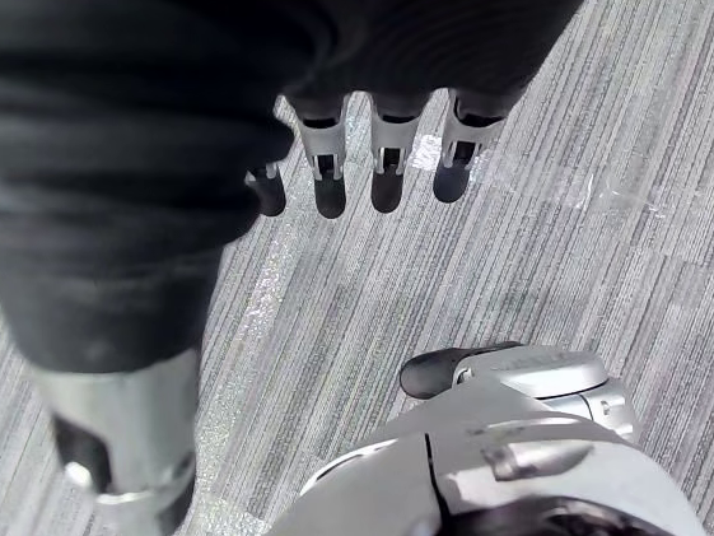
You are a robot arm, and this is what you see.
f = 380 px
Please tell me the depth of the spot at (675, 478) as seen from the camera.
about 51.4 cm

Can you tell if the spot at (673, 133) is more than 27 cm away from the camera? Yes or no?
yes

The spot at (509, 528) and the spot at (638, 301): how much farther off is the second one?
about 43.3 cm

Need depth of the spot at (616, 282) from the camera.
about 54.9 cm

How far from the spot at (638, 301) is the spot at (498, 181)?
about 24.5 cm

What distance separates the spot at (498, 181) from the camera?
about 58.1 cm

